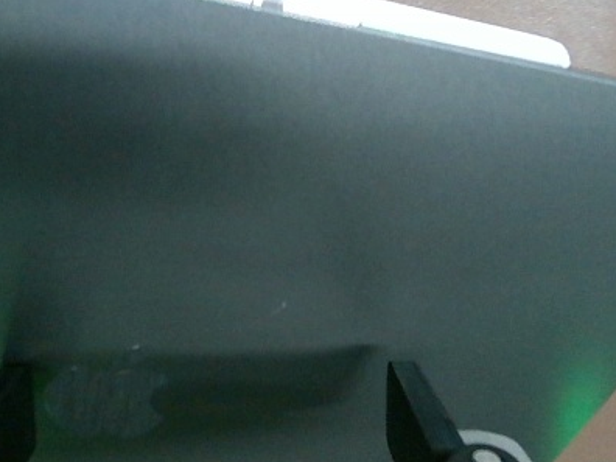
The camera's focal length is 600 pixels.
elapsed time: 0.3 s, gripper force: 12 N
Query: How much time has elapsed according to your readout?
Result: 0.3 s
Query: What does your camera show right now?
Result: A dark, smooth surface fills most of the view, with a white strip and some brown at the top, black gripper parts along the bottom and a green glow at the lower right.
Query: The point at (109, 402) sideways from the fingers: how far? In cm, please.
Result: 2.3 centimetres left
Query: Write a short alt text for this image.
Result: A close view of a dark grey surface with black gripper parts at the bottom edge and a pale strip along the top.
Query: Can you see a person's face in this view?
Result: No, there's no face in view.
